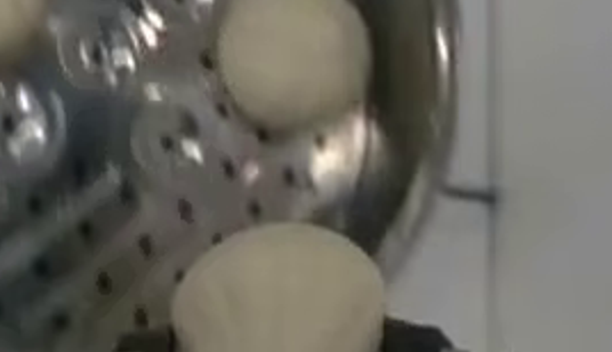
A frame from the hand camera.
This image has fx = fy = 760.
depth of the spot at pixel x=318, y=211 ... 36.4 centimetres
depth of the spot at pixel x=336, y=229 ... 34.9 centimetres
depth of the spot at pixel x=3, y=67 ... 31.5 centimetres
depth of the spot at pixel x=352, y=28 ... 35.3 centimetres
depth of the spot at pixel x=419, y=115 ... 33.9 centimetres
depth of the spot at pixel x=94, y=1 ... 33.8 centimetres
